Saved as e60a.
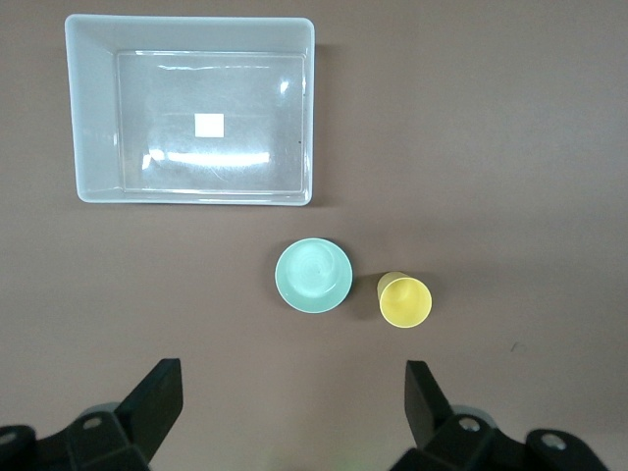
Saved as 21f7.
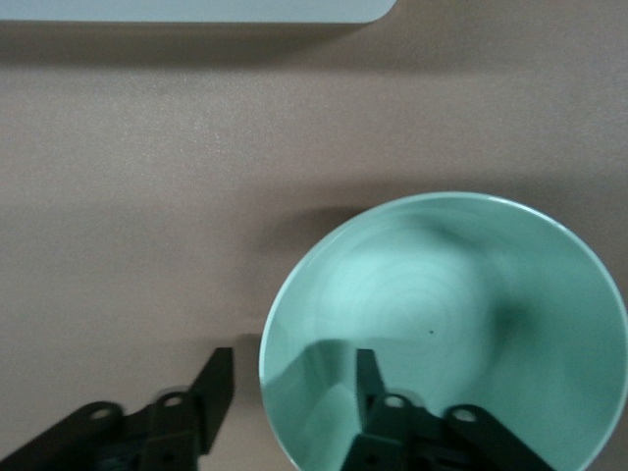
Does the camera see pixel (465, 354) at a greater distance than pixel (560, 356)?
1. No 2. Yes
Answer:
2
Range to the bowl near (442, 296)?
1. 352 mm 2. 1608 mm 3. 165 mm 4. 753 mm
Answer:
3
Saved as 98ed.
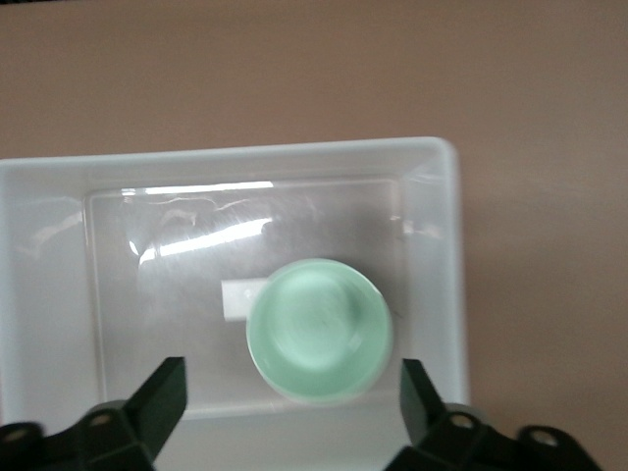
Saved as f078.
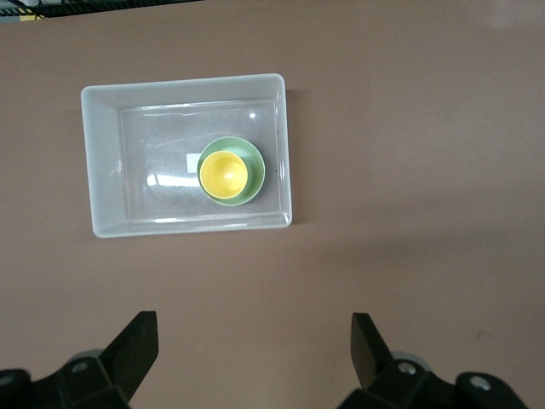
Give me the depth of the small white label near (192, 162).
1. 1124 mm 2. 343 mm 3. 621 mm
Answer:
3
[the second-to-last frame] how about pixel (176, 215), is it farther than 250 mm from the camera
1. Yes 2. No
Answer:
1
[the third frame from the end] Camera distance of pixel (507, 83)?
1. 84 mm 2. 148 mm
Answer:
2
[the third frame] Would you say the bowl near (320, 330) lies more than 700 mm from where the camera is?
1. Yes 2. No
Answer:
2
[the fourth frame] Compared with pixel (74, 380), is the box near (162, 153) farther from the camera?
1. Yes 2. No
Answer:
1
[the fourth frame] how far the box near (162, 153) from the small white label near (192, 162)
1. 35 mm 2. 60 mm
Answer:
2
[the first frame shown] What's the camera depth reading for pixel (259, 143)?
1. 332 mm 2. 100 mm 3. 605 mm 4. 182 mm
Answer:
3
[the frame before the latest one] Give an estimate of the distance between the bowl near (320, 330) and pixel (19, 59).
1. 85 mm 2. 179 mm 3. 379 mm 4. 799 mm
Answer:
3
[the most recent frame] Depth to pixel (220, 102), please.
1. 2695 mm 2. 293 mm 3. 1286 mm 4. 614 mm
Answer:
4
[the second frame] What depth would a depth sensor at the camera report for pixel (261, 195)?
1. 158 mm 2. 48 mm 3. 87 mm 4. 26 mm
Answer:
1
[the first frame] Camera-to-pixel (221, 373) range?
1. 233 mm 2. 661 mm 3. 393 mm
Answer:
2
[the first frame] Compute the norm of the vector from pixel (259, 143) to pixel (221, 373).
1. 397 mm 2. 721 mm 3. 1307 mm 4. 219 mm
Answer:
1
